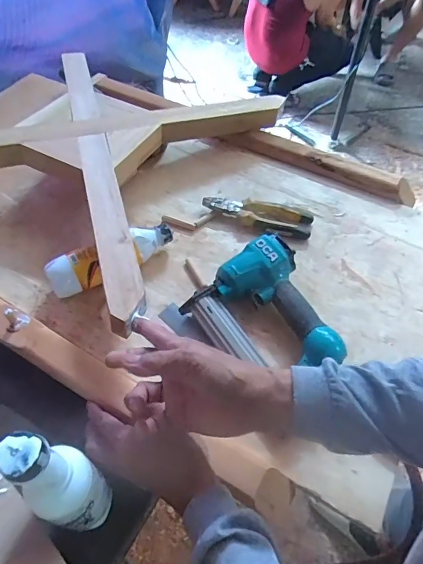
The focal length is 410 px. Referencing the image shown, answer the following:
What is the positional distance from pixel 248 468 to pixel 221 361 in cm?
14.7

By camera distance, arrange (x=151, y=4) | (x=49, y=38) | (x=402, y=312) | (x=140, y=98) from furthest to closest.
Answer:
(x=151, y=4) > (x=49, y=38) > (x=140, y=98) > (x=402, y=312)

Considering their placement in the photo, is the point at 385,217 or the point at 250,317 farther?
the point at 385,217

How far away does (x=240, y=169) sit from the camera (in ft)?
2.442

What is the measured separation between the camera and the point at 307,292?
1.906ft

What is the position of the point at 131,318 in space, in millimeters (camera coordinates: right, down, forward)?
(-90, 41, 455)

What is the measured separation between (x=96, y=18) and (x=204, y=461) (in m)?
1.290

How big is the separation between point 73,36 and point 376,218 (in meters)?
1.016

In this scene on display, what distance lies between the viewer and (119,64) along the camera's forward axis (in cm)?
136.5

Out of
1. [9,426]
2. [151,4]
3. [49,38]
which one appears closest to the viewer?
[9,426]

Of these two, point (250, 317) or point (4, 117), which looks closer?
point (250, 317)

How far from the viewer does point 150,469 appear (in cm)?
39.4

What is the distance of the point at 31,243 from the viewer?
2.069 feet

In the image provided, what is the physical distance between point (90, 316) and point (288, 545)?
37.17 inches

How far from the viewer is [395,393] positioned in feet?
1.090

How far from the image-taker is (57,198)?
0.702 m

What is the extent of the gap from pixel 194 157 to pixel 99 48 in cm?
76.8

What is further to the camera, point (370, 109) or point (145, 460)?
point (370, 109)

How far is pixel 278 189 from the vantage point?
70.6 cm

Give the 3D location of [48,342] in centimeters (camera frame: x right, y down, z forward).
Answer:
(-20.5, 7.6, 50.4)

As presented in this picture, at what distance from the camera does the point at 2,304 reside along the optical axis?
538 mm

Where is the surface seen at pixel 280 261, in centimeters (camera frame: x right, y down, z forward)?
(9.2, -2.8, 54.4)

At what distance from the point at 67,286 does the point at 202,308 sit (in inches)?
7.46
